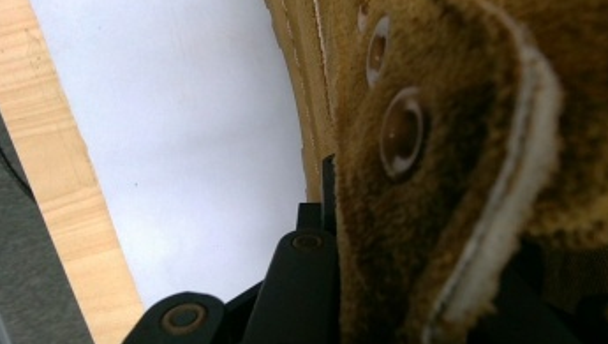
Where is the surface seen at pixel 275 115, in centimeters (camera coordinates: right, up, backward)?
(-1.4, 3.0, -20.3)

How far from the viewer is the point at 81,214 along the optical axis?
0.232 m

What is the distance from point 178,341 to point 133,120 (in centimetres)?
16.8

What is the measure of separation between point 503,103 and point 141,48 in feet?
0.639

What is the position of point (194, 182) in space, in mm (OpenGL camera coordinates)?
(-58, -6, -210)

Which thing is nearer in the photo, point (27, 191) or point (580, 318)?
point (580, 318)

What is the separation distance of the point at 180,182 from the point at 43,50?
10.5 centimetres

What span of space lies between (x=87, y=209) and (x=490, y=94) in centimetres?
23.9

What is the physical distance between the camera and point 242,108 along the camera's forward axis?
0.665 feet

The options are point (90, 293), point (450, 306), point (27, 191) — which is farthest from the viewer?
point (27, 191)

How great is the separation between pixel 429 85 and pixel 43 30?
0.215 metres

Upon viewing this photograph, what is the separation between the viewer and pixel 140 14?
0.197 metres

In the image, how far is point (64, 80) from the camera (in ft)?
0.667

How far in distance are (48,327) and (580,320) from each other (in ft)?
3.634

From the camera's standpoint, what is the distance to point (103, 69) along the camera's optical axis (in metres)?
0.202

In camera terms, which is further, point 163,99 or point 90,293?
point 90,293

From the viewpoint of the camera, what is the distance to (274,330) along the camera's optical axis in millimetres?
61

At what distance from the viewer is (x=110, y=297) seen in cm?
24.0

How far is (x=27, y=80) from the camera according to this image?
0.721 ft

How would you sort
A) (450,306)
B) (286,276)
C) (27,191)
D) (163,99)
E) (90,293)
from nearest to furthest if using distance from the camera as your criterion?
(450,306)
(286,276)
(163,99)
(90,293)
(27,191)

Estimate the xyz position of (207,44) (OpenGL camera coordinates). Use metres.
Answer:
(-0.049, 0.065, -0.198)

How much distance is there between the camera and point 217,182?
0.209 m

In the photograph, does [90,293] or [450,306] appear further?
[90,293]
